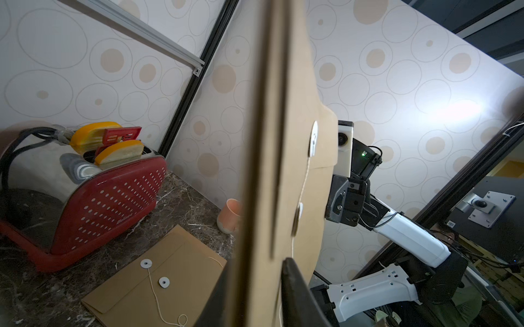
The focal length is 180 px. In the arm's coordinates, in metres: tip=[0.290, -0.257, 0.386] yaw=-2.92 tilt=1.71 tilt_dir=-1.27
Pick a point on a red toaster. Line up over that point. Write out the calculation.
Red toaster: at (99, 198)
Where the gripper would land: (260, 267)
Error right in the image ≈ -0.208 m
Error up in the image ≈ 0.225 m
Image right, in the arm's axes = (cos(yaw), sin(yaw)) = (cos(-2.92), sin(-2.92)) = (-0.976, -0.220)
Image up, in the arm's axes = (-sin(yaw), cos(yaw)) = (0.220, -0.976)
Move = error right × image right + error up × image up = -0.208 × (-0.976, -0.220) + 0.225 × (0.220, -0.976) = (0.253, -0.174) m
Target = tip + move = (0.290, -0.257) + (0.253, -0.174) = (0.543, -0.431) m
Length of the move = √(0.253² + (-0.174)²) = 0.307 m
Lined up before the move (within 0.02 m)? 0.307 ≥ 0.02, so no
